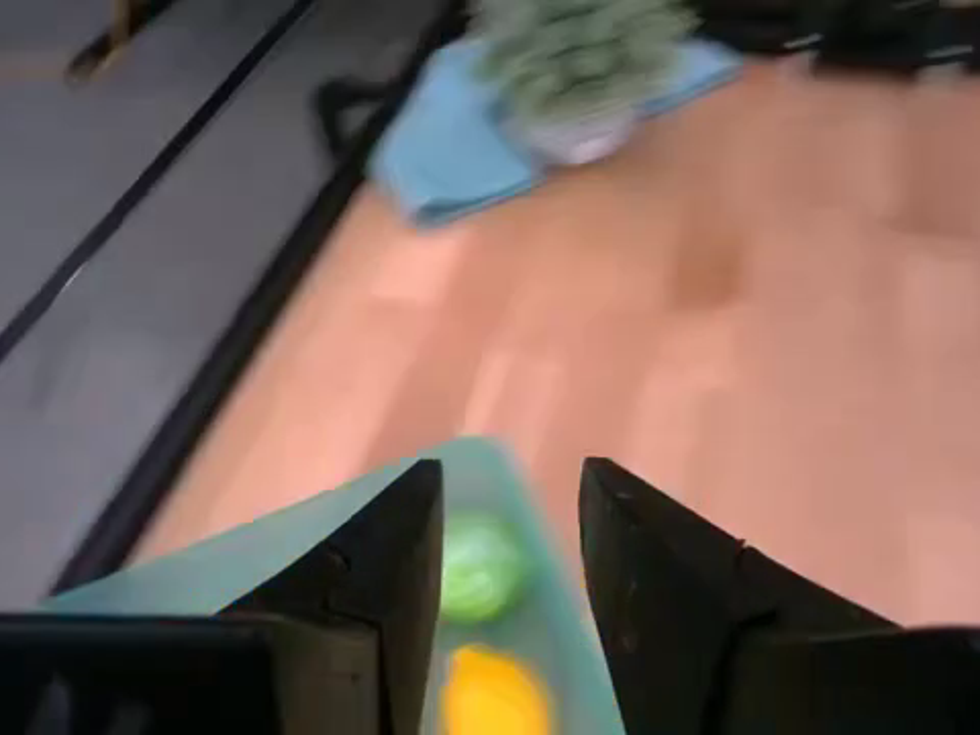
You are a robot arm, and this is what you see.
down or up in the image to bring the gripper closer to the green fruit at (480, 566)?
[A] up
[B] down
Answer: [B] down
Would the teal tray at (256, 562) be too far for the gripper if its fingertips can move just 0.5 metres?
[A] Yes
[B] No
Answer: [B] No
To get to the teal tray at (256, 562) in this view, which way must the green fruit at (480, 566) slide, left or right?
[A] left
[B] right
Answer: [A] left
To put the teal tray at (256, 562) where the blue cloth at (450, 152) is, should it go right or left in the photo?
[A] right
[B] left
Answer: [A] right
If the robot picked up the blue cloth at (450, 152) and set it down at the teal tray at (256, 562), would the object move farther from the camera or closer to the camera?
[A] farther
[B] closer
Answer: [B] closer
